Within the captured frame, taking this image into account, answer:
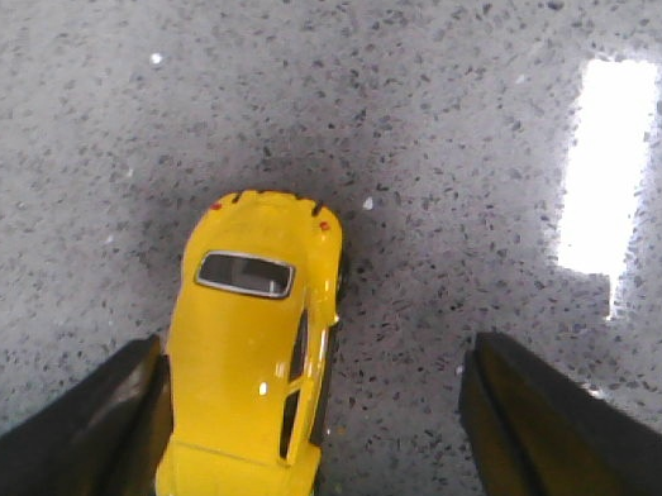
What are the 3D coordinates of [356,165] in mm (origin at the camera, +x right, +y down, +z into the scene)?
(7, -25, 183)

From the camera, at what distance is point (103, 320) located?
0.206 m

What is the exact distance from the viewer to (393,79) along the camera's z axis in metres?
0.178

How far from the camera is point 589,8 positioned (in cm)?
16.6

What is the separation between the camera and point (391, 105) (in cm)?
17.9

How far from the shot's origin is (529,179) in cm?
17.4

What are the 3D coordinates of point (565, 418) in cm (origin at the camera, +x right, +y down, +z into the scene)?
(3.0, 2.2, 8.2)

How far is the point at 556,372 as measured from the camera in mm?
95

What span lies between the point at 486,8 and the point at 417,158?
0.045 metres

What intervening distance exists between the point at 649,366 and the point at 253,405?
0.108m

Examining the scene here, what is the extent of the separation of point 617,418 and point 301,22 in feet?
0.459

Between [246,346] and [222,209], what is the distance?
0.134 feet

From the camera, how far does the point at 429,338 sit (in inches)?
7.28

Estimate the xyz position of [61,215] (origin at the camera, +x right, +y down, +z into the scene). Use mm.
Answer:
(-90, -11, 205)

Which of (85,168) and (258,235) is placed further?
(85,168)

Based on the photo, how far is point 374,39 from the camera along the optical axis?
6.98 inches

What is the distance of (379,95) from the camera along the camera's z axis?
17.9cm

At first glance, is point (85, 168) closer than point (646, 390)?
No

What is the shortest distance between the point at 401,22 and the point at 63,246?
0.427 feet

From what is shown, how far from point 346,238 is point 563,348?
6.9 centimetres

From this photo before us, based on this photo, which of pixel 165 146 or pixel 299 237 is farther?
pixel 165 146
